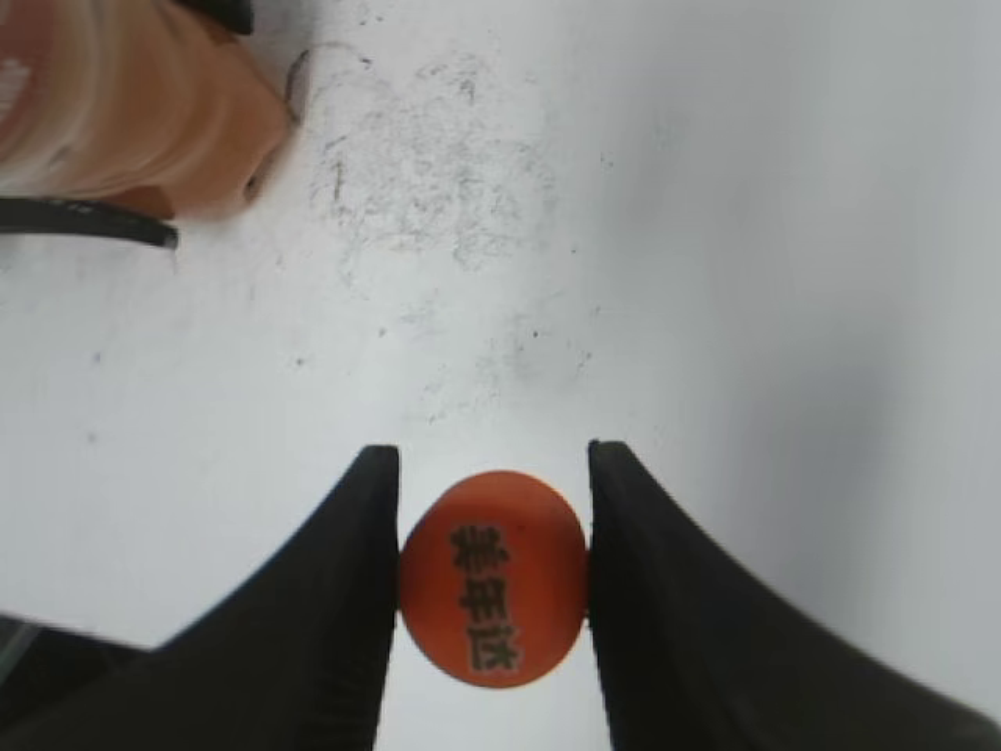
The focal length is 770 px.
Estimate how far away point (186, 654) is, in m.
0.07
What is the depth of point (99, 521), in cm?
25.9
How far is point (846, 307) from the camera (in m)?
0.23
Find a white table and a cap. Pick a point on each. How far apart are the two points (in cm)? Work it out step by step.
White table: pixel (751, 237), depth ≈ 22.7 cm
Cap: pixel (493, 576), depth ≈ 10.5 cm
Gap in the image plane ≈ 9.8 cm
Depth gap = 22.7 - 10.5 = 12.2 cm
Total distance = √(gap in the image plane² + depth gap²) = √(9.8² + 12.2²) = 15.6 cm
